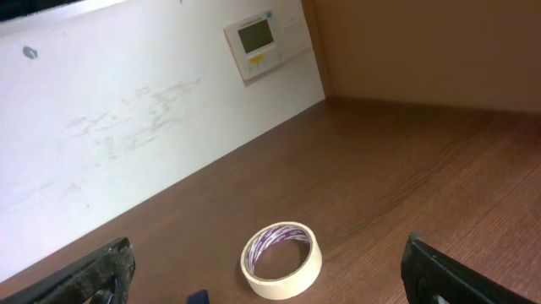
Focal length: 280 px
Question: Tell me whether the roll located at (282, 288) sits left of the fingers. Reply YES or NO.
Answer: NO

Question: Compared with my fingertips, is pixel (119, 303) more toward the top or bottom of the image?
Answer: Bottom

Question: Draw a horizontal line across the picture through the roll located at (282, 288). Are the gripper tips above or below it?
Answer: Above

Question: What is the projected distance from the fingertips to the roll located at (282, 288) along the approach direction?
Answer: Roughly 4.7in

